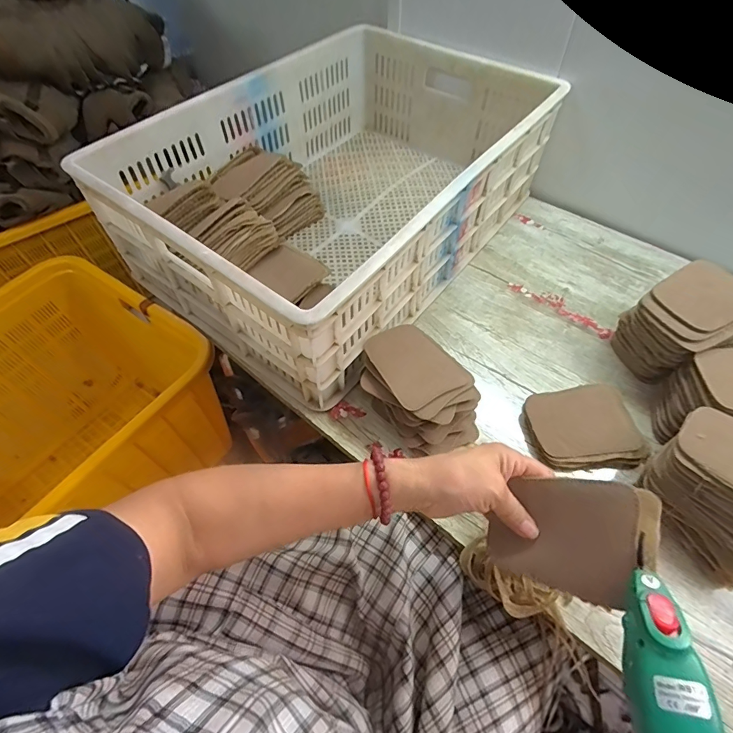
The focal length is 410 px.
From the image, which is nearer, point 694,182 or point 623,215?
point 694,182

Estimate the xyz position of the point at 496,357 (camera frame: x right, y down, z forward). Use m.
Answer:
(0.181, -0.012, 0.573)

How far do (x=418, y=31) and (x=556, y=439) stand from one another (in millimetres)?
816

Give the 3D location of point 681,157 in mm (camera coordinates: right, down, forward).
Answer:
(518, -345, 681)

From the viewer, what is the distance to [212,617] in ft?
1.29

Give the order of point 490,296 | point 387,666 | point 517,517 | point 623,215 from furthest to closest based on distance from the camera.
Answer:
point 623,215
point 490,296
point 387,666
point 517,517

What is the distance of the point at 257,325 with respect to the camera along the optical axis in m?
0.46

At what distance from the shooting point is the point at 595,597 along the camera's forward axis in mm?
311

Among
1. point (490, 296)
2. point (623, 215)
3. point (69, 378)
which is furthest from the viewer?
point (69, 378)

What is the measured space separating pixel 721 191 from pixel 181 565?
2.977ft

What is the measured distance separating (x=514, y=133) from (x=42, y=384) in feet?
4.03

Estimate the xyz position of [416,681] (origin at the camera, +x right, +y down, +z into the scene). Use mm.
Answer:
(48, 304, 400)

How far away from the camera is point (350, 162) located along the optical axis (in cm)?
86.2

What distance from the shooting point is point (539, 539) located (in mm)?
342

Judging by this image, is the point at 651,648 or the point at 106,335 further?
the point at 106,335

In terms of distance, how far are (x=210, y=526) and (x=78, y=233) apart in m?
1.20

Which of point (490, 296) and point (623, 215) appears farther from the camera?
point (623, 215)

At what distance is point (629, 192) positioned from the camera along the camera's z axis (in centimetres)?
73.8

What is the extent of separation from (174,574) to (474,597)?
33.1 centimetres

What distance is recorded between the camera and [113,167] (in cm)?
56.4

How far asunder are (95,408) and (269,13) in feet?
4.61

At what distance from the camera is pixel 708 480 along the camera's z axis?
1.266 feet

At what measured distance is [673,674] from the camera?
238 millimetres
